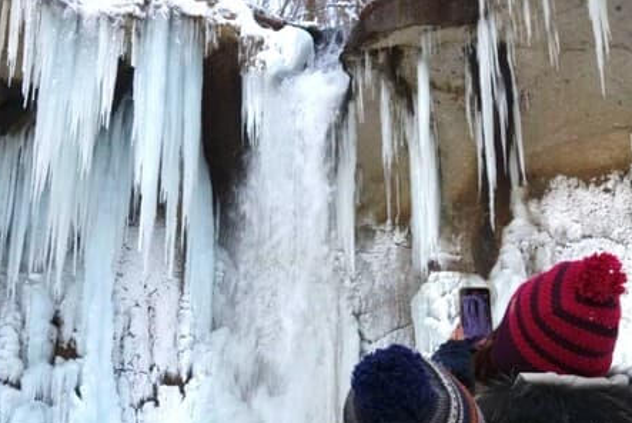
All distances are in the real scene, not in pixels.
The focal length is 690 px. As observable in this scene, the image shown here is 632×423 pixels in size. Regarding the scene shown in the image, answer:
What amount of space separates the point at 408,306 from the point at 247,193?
1.65 meters

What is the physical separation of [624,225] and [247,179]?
297 cm

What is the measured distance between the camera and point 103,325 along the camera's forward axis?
18.8 feet

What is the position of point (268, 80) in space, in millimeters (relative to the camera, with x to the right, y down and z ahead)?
(-366, -1015, 5341)

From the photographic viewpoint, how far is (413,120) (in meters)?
4.93

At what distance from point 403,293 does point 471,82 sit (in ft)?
5.77

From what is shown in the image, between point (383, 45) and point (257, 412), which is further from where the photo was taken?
point (257, 412)

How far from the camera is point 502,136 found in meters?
4.60

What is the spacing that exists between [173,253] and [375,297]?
166 cm

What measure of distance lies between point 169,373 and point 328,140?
2344mm

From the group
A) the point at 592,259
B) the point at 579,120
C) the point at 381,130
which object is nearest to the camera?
the point at 592,259

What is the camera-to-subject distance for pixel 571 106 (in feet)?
14.2

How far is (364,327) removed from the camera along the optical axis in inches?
218

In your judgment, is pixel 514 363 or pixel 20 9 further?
pixel 20 9

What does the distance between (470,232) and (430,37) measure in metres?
1.44

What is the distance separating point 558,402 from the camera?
43.7 inches

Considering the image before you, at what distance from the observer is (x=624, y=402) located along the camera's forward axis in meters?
1.10

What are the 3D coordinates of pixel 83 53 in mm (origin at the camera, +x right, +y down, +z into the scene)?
(-1629, -1104, 4774)

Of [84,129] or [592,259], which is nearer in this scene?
[592,259]

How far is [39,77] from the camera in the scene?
4729mm

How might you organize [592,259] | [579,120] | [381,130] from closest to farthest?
[592,259], [579,120], [381,130]

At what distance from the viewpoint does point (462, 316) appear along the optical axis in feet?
5.53

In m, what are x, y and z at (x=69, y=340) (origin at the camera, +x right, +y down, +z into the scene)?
(-2.04, 1.07, 5.70)
